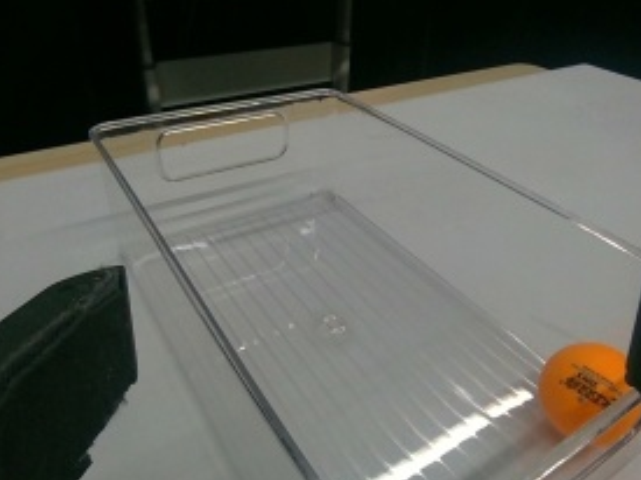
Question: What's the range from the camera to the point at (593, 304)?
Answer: 9.5 inches

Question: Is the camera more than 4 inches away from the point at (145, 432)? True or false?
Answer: True

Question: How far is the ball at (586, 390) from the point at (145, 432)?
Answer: 6.9 inches

